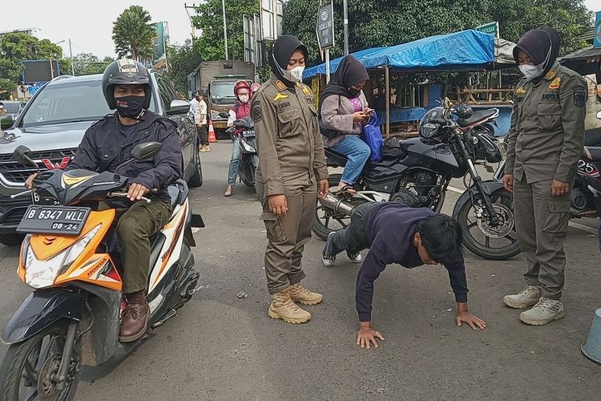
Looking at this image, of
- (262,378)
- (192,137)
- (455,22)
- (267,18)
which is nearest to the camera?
(262,378)

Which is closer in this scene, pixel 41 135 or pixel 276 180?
pixel 276 180

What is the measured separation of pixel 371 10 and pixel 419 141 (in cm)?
1629

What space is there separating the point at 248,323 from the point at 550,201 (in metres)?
2.35

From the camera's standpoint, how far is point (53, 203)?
2.76 m

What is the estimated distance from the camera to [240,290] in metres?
4.29

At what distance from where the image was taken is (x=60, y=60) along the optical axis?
69938mm

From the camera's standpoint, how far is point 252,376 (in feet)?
9.71

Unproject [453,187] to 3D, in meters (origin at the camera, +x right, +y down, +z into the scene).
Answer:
(2.65, -0.23, 8.44)

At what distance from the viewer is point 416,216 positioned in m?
3.24

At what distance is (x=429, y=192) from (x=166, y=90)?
449 centimetres

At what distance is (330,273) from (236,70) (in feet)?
63.2

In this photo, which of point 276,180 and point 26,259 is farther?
point 276,180

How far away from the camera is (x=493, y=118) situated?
15.2ft

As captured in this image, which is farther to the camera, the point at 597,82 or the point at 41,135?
the point at 597,82

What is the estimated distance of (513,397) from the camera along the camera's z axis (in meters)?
2.68

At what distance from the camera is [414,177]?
4930 millimetres

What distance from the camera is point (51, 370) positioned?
2.47 m

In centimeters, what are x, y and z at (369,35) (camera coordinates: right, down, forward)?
(277, -659, 1953)

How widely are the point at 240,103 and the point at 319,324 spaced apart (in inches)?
233

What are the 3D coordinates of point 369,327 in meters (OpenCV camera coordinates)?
(0.46, 0.85, 3.27)

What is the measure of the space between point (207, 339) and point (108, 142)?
1509 millimetres

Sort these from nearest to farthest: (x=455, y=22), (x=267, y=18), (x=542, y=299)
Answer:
1. (x=542, y=299)
2. (x=267, y=18)
3. (x=455, y=22)
